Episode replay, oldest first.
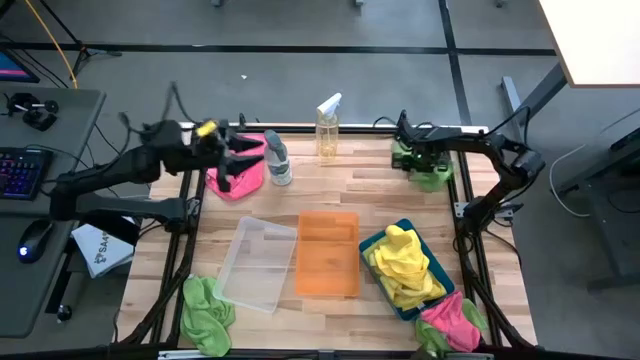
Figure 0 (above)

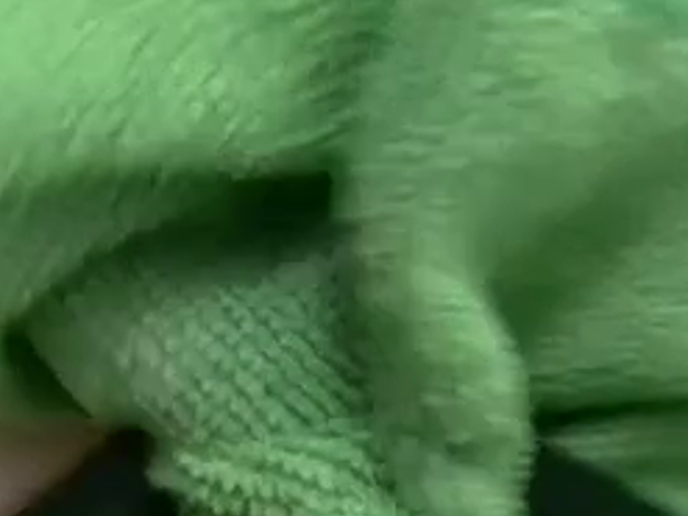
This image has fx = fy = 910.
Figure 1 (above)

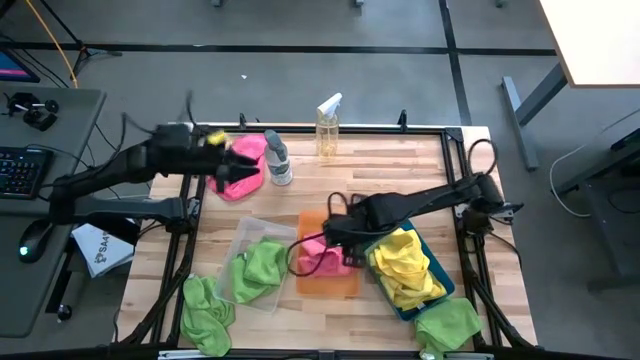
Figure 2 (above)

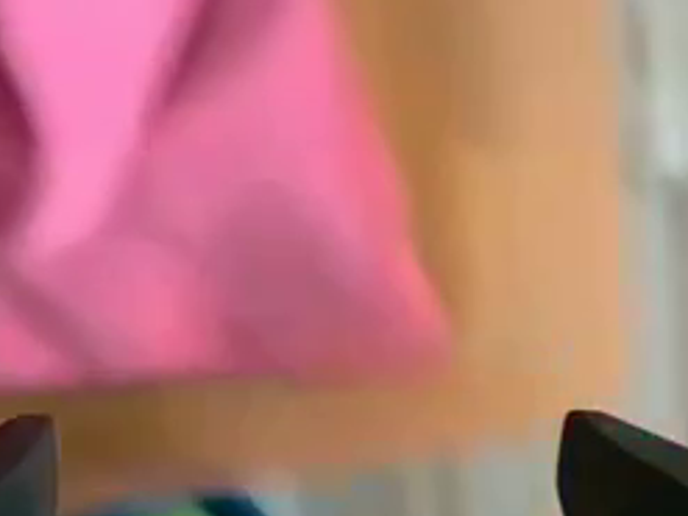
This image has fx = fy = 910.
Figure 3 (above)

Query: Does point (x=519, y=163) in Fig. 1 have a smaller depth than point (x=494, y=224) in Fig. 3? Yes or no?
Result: Yes.
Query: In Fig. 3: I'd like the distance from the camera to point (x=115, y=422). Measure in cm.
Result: Approximately 27.1 centimetres.
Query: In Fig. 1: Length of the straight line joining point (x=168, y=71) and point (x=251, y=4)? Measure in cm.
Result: Approximately 0.9 centimetres.
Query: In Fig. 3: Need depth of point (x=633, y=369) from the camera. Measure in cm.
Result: Approximately 31.5 centimetres.
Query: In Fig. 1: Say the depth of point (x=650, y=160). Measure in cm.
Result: Approximately 8.8 centimetres.
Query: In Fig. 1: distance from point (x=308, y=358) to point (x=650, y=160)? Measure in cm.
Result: Approximately 3.7 centimetres.
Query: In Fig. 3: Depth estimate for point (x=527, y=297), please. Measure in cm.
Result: Approximately 30.4 centimetres.
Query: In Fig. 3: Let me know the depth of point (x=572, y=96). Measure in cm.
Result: Approximately 30.4 centimetres.
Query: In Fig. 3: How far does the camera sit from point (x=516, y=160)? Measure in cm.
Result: Approximately 30.0 centimetres.
